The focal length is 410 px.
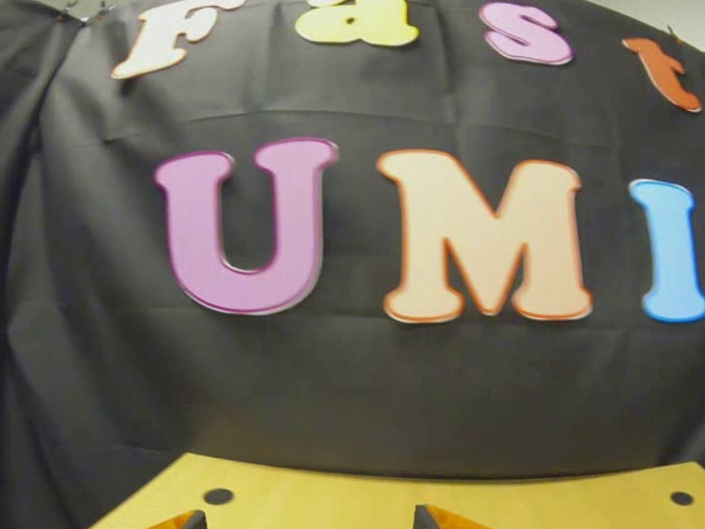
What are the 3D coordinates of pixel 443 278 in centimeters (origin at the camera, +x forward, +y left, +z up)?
(57.4, -13.3, -2.0)

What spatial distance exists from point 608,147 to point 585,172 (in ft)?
0.227

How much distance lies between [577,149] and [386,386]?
524 millimetres

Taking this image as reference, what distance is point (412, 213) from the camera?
22.58 inches

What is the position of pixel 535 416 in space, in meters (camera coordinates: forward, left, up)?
(0.573, -0.316, -0.268)

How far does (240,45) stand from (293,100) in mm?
179

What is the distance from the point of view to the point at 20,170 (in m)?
0.609

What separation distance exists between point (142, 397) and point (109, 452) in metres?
0.162

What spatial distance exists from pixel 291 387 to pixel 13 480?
0.628 metres

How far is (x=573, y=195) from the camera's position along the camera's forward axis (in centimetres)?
54.9

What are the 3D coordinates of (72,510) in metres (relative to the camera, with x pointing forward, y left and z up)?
(0.553, 0.619, -0.585)

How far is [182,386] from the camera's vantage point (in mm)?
639

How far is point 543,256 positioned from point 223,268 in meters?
0.491

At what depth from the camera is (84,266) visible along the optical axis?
0.626 m

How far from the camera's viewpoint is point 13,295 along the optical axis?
57.6 cm

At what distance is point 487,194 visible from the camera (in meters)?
0.558

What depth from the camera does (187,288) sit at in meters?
0.617

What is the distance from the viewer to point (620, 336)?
0.559 metres
